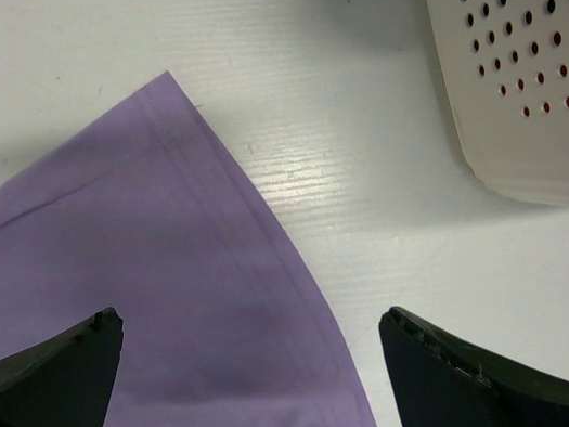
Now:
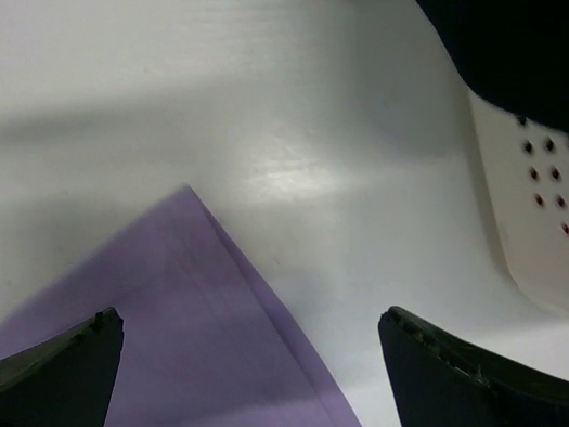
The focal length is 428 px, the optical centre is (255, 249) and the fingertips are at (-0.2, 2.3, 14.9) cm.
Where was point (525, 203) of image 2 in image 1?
[471, 77]
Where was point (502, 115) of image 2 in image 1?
out of view
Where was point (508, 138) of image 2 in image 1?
[454, 15]
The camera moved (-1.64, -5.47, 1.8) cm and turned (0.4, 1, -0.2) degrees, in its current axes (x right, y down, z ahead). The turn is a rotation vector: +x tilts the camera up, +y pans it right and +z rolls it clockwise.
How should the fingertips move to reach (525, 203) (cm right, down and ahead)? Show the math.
Same point in image 1: (471, 77)
Lens distortion: small
Without the rotation = (471, 77) rotated by (-0.4, -1, 0.2) degrees = (462, 83)
Parallax in y = 83 - 203 = -120 px
Pixels from centre = 83 - 249 = -166 px
Depth = (focal length · move down - pixels from centre · move ahead) / parallax = (428 · (-5.47) - (-166) · 1.8) / (-120) = (-2341.16 - (-298.8)) / (-120) = -2042.36 / (-120) = 17.0 cm
Right of the camera ≈ 10.9 cm
Down from the camera ≈ -1.9 cm
From the fingertips = (right, down, depth) - fingertips = (10.9, -1.9, 17.0) - (-0.2, 2.3, 14.9) = (11.1, -4.2, 2.1) cm
Would the fingertips close on that exact spot? no
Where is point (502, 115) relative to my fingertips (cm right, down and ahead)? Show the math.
Same point in image 1: out of view, so can't triangulate
Estimated depth ≈ 16.4 cm
Right of the camera ≈ 9.6 cm
Down from the camera ≈ -5.2 cm
From the fingertips = (right, down, depth) - fingertips = (9.6, -5.2, 16.4) - (-0.2, 2.3, 14.9) = (9.8, -7.5, 1.5) cm
Would the fingertips close on that exact spot? no
